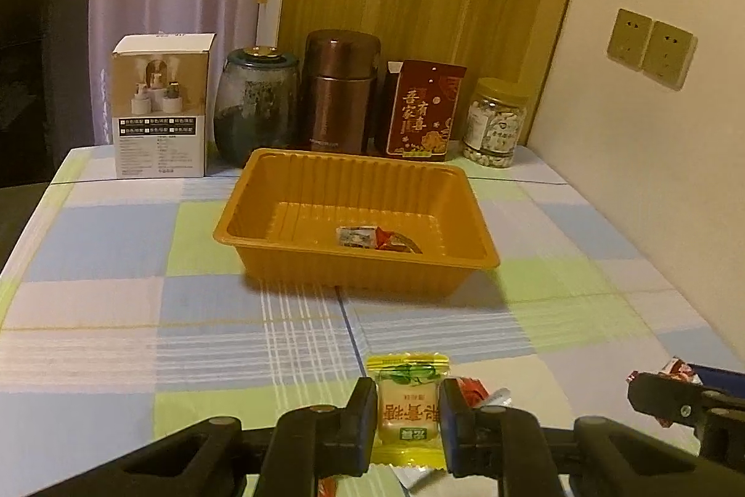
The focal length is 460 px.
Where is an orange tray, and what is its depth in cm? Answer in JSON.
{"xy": [286, 208], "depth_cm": 57.3}
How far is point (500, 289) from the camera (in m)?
0.518
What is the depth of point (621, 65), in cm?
64.4
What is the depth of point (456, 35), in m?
0.714
